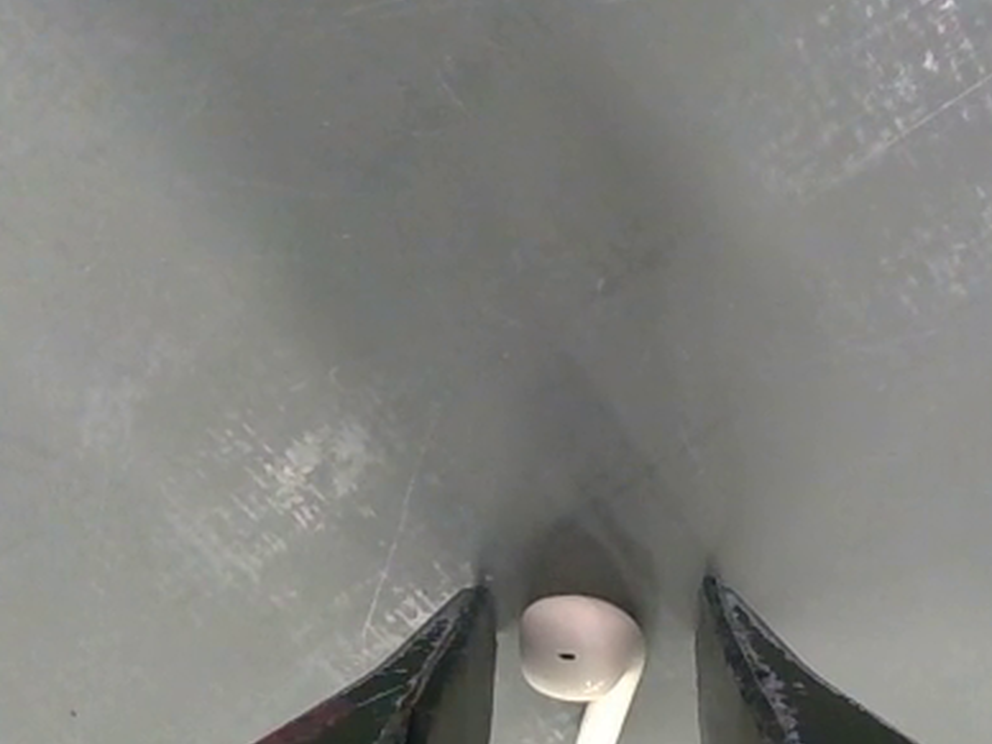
<question>How far is the fingertip position from the white earbud seen at x=579, y=640? Give it in cm.</question>
<answer>0.6 centimeters.</answer>
